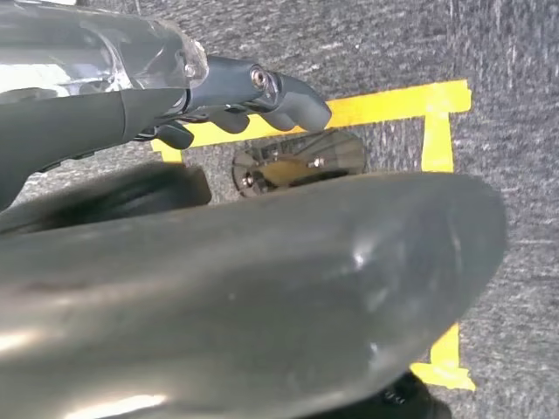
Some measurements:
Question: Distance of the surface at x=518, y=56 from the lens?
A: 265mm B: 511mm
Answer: B

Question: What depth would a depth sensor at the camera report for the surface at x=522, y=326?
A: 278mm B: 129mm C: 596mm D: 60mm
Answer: C

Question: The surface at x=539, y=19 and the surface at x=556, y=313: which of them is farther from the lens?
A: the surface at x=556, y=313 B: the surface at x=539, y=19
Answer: A

